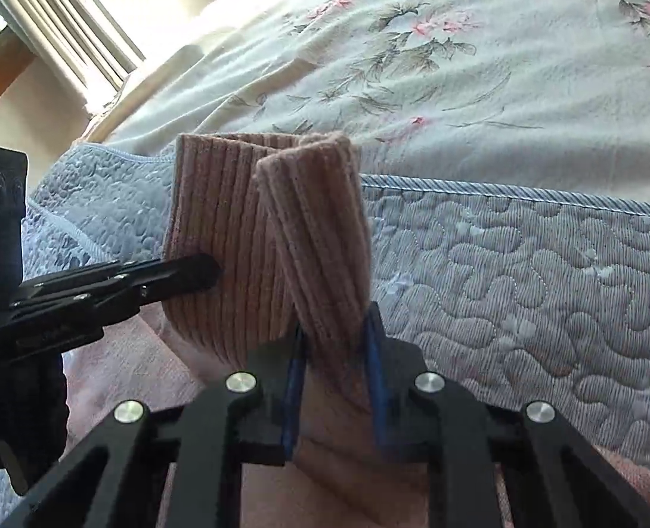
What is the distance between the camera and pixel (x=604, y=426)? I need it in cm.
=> 13.1 centimeters
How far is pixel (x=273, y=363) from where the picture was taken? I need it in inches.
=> 3.8 inches
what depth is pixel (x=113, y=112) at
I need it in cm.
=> 62.1 centimeters
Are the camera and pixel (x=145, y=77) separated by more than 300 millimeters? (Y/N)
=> Y
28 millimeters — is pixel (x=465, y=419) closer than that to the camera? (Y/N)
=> N
